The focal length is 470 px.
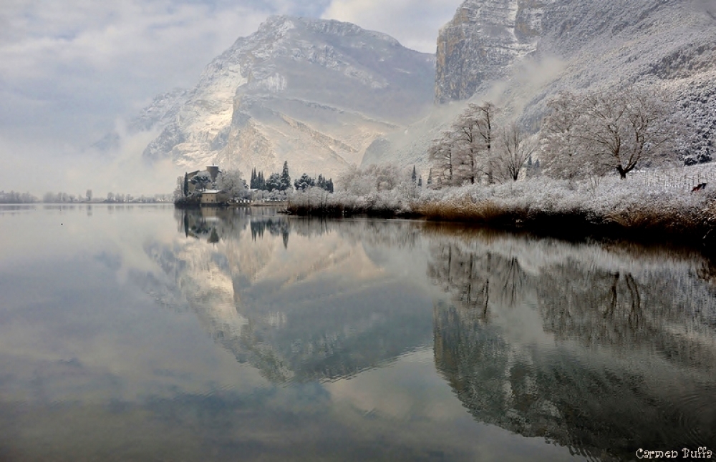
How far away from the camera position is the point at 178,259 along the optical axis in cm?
1566

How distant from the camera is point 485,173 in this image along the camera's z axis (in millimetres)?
42188

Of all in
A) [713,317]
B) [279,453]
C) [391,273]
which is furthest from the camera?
[391,273]

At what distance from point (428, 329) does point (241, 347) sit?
2.72 m

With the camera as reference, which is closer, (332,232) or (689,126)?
(332,232)

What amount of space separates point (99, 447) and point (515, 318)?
598 cm

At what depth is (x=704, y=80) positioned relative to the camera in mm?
60562

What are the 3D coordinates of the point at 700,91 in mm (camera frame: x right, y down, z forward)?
(42873, -17517, 58406)

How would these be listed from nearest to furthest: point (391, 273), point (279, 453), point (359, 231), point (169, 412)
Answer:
point (279, 453), point (169, 412), point (391, 273), point (359, 231)

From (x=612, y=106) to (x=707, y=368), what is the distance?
31.8m

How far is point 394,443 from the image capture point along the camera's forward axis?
3783 millimetres

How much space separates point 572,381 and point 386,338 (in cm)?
251

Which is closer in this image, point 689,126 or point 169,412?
point 169,412

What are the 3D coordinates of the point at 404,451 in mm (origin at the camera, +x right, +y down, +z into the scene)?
(361, 1729, 3652)

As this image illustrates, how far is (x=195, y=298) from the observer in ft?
31.2

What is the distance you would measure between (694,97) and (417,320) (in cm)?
6778

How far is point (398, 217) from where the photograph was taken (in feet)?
145

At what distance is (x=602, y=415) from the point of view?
4.25 m

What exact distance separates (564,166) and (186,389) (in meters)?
35.5

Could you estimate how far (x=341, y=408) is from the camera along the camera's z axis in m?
4.41

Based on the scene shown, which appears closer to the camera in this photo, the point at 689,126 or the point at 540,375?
the point at 540,375

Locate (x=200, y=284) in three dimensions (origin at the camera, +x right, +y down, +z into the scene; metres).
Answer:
(-3.75, 1.27, 11.14)

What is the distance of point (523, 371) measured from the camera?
530 centimetres
